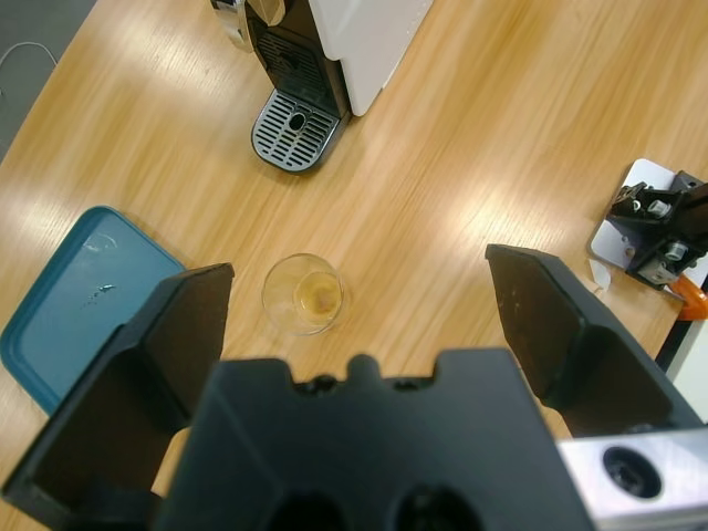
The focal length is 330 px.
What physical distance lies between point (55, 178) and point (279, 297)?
1.115ft

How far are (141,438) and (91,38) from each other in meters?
0.595

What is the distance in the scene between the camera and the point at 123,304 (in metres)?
0.384

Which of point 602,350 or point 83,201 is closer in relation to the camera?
point 602,350

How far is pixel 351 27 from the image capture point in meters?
0.255

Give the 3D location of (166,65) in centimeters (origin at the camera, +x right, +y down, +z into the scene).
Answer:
(-24.3, -27.6, 40.6)

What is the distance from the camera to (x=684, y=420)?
0.179 feet

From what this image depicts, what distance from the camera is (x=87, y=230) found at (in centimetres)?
39.6

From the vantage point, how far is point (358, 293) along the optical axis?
1.173 feet

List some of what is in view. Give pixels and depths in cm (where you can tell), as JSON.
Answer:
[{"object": "white coffee machine", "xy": [365, 39], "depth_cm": 28.3}, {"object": "small clear glass tumbler", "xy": [302, 293]}, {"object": "teal tray", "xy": [77, 304], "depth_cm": 39.1}, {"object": "wooden table", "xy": [444, 187], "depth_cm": 35.5}]

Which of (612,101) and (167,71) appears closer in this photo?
(612,101)

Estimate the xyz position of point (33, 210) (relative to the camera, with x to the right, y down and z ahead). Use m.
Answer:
(-0.421, -0.098, 0.413)

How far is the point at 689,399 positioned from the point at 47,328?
71.5 cm

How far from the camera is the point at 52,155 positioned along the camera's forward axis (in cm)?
41.6

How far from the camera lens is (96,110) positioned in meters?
0.413

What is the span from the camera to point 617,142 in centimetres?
33.8

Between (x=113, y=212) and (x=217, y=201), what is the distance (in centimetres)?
13.0

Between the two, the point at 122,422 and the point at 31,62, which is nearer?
the point at 122,422
